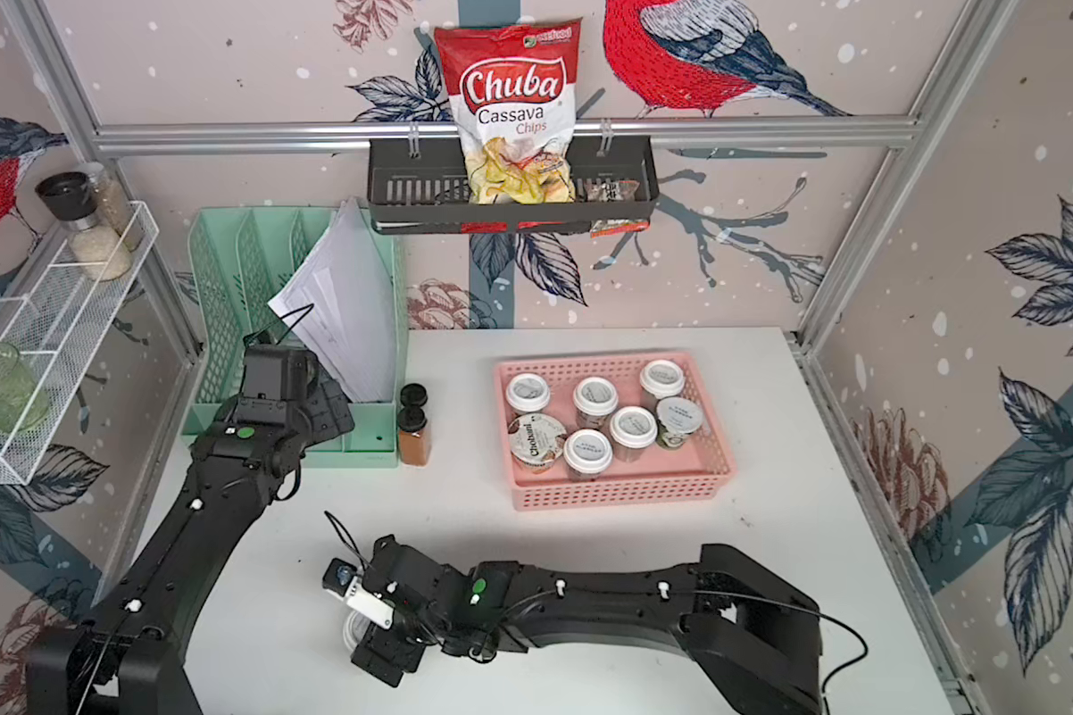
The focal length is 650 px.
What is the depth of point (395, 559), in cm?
65.0
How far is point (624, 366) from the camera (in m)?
1.114
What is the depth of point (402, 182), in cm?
95.7
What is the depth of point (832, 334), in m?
1.226
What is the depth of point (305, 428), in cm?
72.0
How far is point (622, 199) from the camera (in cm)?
91.7
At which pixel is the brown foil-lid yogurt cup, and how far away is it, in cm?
(536, 441), 101.7 cm
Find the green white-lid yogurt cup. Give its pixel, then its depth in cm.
(678, 417), 103.4 cm
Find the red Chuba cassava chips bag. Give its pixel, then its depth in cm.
(515, 154), 87.0 cm
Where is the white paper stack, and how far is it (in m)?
(339, 295), 0.972 m
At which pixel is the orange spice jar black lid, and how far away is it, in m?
(414, 436), 1.000 m
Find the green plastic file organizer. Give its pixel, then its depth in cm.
(240, 260), 102.7 cm
